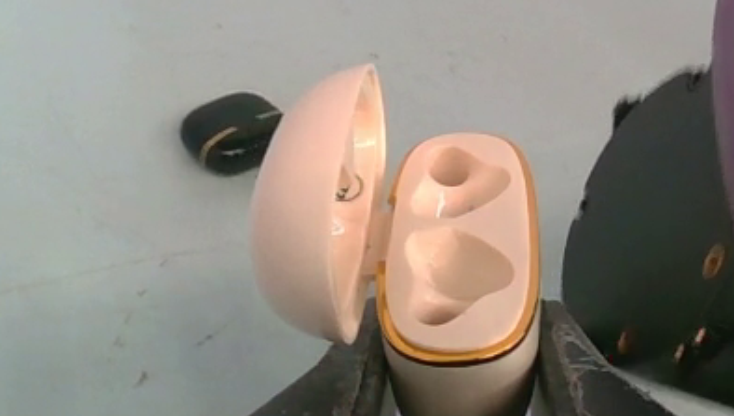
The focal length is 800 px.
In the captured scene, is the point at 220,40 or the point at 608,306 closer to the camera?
the point at 608,306

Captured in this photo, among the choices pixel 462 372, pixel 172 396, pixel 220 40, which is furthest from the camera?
pixel 220 40

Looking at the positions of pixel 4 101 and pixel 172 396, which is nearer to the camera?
pixel 172 396

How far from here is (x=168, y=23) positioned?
0.519 metres

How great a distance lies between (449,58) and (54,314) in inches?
11.70

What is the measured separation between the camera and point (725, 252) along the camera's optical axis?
0.110 meters

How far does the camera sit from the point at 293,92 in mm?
489

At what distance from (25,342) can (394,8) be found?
33.8cm

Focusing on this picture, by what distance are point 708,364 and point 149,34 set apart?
450 mm

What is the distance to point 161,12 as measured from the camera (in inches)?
20.69

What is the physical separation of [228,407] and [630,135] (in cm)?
24.0

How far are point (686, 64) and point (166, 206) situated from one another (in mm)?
400

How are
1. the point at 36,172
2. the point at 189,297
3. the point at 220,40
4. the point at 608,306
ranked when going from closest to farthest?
the point at 608,306 < the point at 189,297 < the point at 36,172 < the point at 220,40

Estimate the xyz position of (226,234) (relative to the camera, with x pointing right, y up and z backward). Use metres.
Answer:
(-0.066, -0.013, -0.402)

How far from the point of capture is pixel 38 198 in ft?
1.324

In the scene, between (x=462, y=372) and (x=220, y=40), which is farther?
(x=220, y=40)

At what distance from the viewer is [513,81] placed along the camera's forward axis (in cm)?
53.5

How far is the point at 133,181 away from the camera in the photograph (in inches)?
16.51

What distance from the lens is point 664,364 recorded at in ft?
0.387

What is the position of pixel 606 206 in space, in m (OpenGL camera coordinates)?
(0.045, 0.000, -0.145)

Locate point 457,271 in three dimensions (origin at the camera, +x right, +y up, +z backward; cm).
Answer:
(1.3, -0.9, -11.5)

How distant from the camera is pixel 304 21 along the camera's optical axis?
545 mm

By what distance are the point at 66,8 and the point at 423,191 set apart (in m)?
0.446
